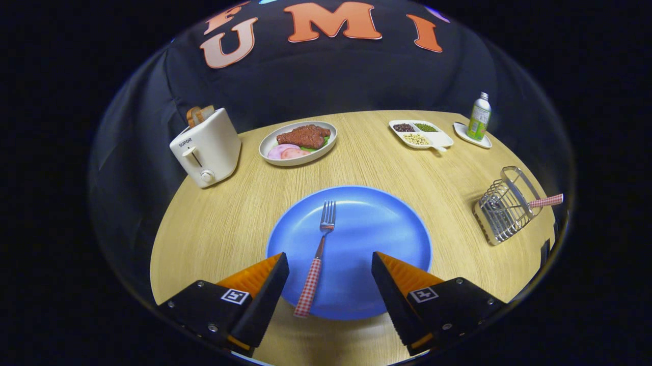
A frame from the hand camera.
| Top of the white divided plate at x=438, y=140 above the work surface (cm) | 1.8 |
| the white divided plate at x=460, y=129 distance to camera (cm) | 37.9 |
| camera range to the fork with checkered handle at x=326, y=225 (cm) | 22.2 |
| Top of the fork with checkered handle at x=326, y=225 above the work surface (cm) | 5.4 |
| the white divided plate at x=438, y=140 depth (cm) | 32.9 |
